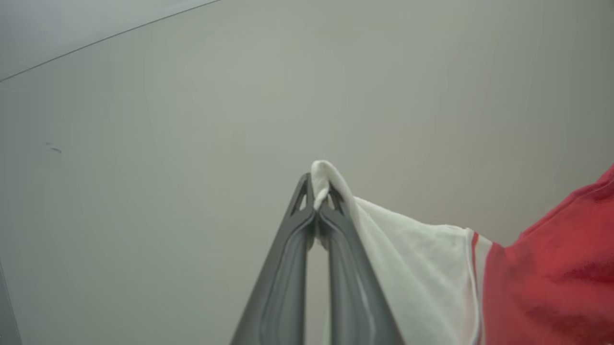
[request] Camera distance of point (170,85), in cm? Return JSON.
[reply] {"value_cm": 35.4}
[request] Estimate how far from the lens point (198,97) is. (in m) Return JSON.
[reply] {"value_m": 0.381}
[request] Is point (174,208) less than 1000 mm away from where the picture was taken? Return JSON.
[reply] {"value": true}
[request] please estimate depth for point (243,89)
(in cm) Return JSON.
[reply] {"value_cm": 38.9}
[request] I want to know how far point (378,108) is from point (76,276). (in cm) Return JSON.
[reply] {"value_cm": 60.7}
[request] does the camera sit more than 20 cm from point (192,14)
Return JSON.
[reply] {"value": true}
